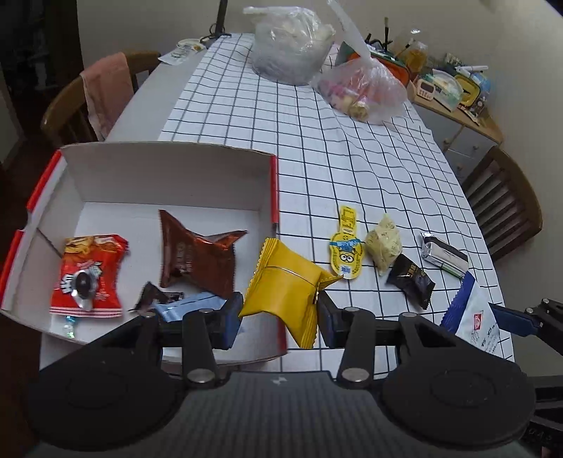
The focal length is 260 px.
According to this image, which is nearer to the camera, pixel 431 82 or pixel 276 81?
pixel 276 81

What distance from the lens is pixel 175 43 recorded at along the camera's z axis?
751 millimetres

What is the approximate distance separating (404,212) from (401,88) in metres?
0.326

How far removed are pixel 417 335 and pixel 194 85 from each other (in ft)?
2.062

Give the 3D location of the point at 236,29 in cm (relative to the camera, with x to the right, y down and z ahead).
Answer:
(-15.0, -73.1, 71.7)

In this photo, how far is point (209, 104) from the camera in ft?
1.606

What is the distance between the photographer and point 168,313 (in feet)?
0.747

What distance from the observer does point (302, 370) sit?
26.9 cm

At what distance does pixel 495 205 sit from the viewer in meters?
0.870

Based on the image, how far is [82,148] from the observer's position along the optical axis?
0.785 feet

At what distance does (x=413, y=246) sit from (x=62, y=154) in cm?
53.6

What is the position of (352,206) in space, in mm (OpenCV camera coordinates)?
(120, -45, 414)

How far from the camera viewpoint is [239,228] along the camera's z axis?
348 mm

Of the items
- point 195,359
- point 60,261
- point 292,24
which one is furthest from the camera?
point 292,24

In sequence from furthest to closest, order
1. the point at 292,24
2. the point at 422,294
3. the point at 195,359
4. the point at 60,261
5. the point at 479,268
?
the point at 292,24 > the point at 479,268 > the point at 422,294 > the point at 60,261 > the point at 195,359

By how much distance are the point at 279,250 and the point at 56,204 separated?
0.957 feet

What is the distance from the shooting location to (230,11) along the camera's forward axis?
66.3 centimetres

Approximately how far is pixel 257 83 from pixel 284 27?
0.168m

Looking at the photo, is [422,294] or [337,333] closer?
[337,333]

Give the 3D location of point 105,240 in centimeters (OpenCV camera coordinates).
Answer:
(-20.6, 0.7, 26.5)

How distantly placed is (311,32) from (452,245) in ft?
1.909

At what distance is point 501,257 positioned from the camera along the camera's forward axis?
0.797 m
